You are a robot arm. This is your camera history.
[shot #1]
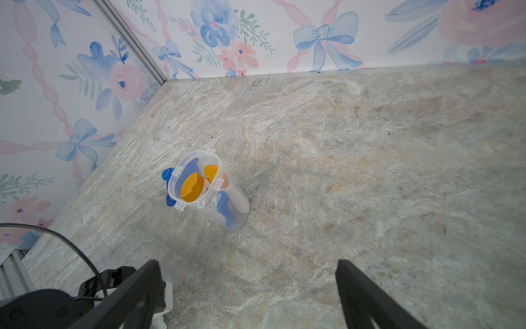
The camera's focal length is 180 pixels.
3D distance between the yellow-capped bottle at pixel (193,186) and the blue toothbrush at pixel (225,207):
6 cm.
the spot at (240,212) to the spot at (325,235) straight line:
14 cm.
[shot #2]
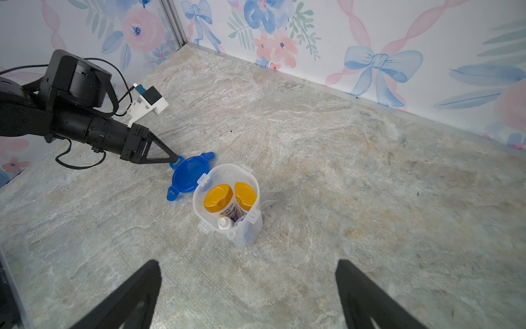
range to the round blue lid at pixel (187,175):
41 cm.
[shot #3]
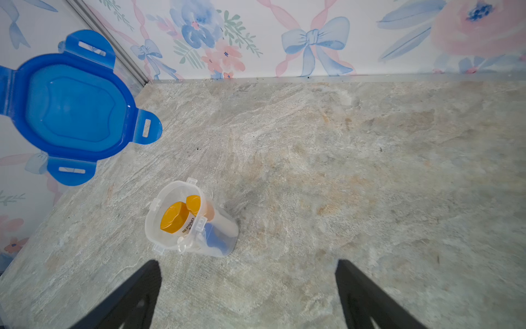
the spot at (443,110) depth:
33 cm.
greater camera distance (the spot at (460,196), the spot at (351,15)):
The spot at (351,15).
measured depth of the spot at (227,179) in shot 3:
40 cm.
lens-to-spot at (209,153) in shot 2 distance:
43 cm.
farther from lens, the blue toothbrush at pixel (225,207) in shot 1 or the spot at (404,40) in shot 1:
The spot at (404,40) in shot 1.
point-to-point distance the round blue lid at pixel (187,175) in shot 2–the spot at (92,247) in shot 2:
21 cm.
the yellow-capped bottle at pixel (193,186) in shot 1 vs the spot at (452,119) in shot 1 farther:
The spot at (452,119) in shot 1.
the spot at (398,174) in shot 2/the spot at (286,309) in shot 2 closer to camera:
The spot at (286,309) in shot 2.
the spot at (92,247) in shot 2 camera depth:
36 cm.
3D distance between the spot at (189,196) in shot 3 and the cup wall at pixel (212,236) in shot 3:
6 cm.
